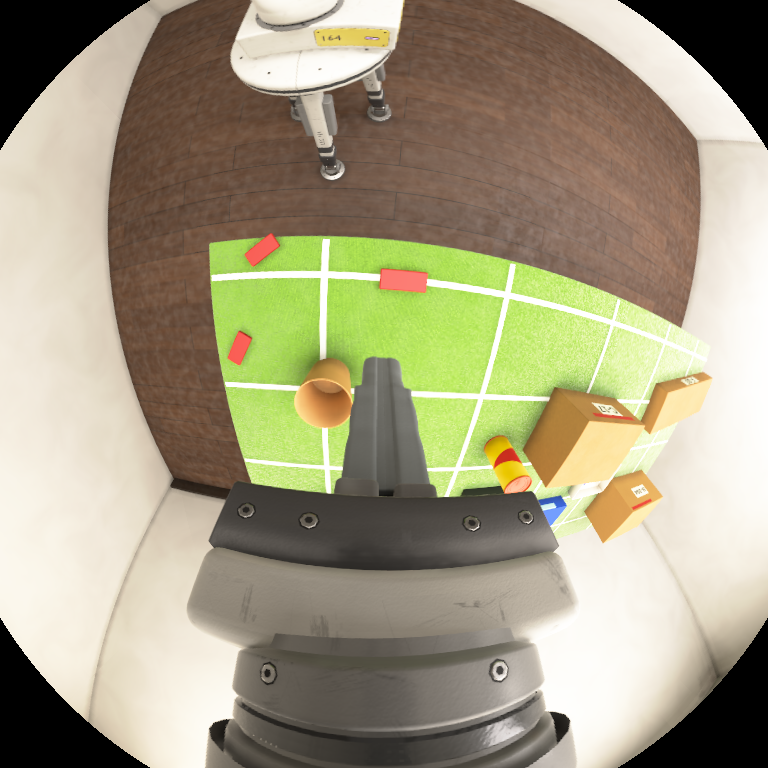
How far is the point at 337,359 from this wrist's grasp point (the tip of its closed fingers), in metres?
0.29

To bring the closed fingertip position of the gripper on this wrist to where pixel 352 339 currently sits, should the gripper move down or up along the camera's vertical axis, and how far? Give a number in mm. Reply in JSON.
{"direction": "up", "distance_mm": 64}

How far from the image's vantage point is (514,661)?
21mm

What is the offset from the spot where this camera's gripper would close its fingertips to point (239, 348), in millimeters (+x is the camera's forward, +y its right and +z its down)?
(251, -247, -52)

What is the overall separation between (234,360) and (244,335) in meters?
0.05

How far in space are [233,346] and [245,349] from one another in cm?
2.4

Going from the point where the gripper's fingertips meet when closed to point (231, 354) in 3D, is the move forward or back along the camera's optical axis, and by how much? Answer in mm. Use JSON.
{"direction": "forward", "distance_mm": 255}

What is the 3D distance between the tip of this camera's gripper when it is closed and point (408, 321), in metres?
0.28

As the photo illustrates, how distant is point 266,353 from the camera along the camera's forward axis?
436mm

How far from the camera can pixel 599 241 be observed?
0.97 m

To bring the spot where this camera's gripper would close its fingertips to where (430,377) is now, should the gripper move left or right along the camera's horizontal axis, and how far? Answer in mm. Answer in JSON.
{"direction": "right", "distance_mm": 85}

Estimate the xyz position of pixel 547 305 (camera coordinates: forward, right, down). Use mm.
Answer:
(419, 299, -143)

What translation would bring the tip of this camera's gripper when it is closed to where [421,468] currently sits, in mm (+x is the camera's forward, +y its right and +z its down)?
(-84, 14, 36)

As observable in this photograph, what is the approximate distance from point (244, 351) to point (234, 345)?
0.02 m

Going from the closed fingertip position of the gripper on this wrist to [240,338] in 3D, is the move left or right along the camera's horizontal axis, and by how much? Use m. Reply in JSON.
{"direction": "left", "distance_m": 0.241}

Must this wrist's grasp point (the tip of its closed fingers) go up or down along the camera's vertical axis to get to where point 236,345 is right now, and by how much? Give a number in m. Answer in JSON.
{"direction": "up", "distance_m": 0.057}

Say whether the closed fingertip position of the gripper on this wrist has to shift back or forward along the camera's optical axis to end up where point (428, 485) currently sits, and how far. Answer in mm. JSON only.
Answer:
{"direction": "back", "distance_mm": 92}

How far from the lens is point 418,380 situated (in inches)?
18.92

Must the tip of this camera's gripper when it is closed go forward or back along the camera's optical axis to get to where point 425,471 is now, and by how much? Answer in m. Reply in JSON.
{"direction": "back", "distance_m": 0.085}

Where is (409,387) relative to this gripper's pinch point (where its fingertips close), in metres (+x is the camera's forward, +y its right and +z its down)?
(0.318, 0.048, 0.015)
